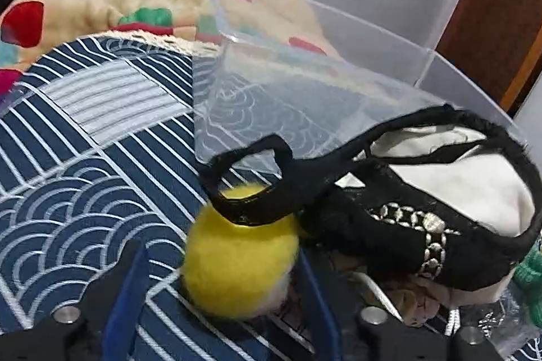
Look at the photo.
the yellow fuzzy ball at (235,271) observed depth: 4 inches
